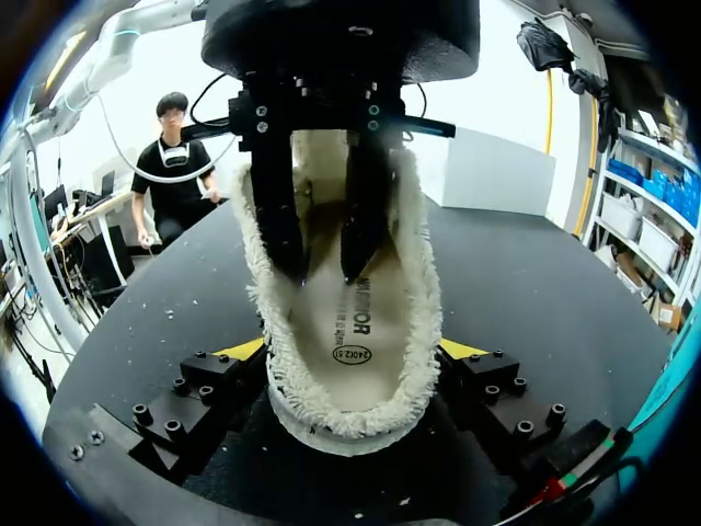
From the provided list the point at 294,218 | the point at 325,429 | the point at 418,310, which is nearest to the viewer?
the point at 325,429

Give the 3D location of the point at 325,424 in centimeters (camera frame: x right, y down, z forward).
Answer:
(-0.8, 5.5, 6.2)

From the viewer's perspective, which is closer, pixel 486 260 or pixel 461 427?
pixel 461 427

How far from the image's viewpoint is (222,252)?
22.2cm

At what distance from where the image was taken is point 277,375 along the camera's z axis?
0.072 metres

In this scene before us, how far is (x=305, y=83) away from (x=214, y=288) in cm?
16.6

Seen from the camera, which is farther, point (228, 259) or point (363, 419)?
point (228, 259)

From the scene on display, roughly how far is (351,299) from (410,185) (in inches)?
2.63

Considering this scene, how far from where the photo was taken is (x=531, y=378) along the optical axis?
0.093 meters

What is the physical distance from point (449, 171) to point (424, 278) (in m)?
0.315

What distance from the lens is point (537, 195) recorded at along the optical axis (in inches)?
13.97

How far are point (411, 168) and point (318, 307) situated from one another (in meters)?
0.085

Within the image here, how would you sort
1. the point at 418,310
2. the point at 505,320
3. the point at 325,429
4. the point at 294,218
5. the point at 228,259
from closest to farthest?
the point at 325,429
the point at 418,310
the point at 294,218
the point at 505,320
the point at 228,259

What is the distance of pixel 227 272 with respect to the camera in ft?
0.626

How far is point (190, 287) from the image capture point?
0.550ft

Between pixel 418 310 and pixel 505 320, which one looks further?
pixel 505 320

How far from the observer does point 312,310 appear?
0.120m

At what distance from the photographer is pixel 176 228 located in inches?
38.16

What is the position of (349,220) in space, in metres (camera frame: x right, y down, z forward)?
(-0.001, -0.020, 0.119)

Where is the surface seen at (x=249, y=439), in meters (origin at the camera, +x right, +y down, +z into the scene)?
(-0.046, 0.082, 0.074)

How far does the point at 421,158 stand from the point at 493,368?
0.458 m

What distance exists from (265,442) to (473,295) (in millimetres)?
172

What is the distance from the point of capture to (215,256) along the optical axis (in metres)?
0.214
